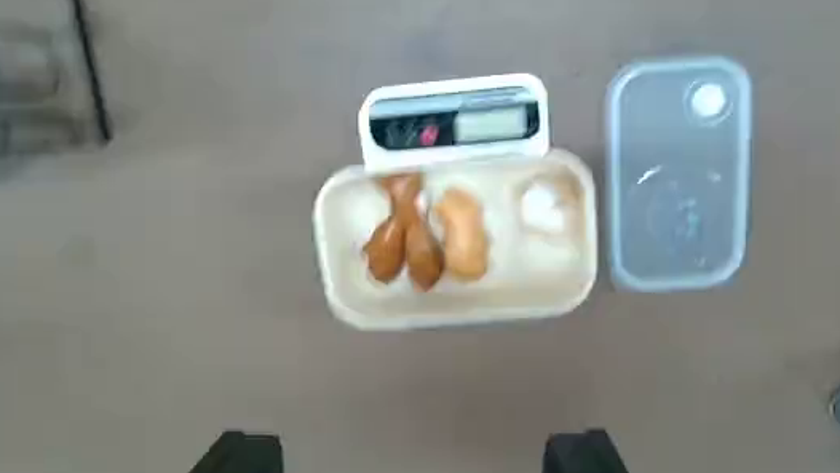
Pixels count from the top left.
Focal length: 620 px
the scale width estimate ... 62 mm
viewer distance to the scale ... 496 mm
the scale len ... 152 mm
